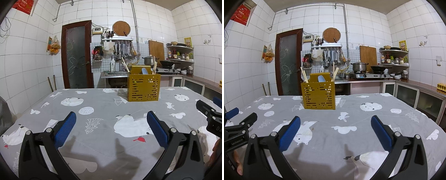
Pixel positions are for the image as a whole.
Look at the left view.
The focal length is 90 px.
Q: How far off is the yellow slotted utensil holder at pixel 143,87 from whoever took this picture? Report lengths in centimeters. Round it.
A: 36 cm
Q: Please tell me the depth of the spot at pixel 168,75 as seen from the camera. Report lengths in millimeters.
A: 1170 mm
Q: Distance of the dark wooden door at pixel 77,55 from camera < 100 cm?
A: no
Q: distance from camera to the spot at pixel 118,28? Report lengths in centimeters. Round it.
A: 140 cm
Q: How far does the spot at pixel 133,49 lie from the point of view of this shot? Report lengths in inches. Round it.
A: 60 in
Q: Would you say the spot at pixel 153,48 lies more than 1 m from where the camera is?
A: yes
